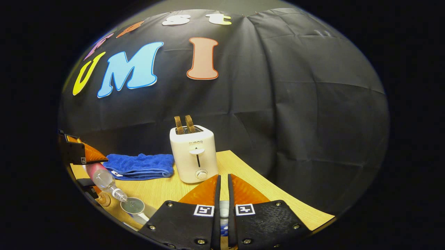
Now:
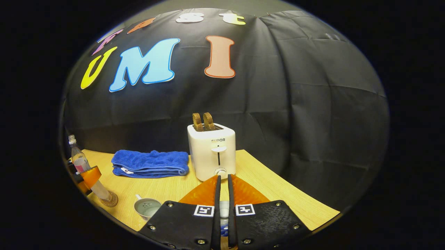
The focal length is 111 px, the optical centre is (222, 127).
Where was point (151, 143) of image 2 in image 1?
[139, 146]
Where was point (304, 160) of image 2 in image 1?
[291, 159]
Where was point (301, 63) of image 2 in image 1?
[285, 61]
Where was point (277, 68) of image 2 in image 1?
[261, 67]
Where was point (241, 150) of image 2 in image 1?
[227, 151]
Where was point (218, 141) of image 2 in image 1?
[196, 143]
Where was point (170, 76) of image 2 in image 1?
[153, 80]
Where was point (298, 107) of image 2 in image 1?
[282, 106]
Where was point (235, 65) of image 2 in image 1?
[218, 66]
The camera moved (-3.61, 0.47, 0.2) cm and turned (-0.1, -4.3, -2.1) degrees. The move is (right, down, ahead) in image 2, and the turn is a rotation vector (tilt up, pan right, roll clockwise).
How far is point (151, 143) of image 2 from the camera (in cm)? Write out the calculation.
Same point in image 1: (139, 146)
Lens distortion: too large to triangulate
Depth ≈ 42.5 cm
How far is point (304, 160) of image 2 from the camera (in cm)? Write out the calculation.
Same point in image 1: (291, 159)
Lens distortion: too large to triangulate
Depth ≈ 37.0 cm
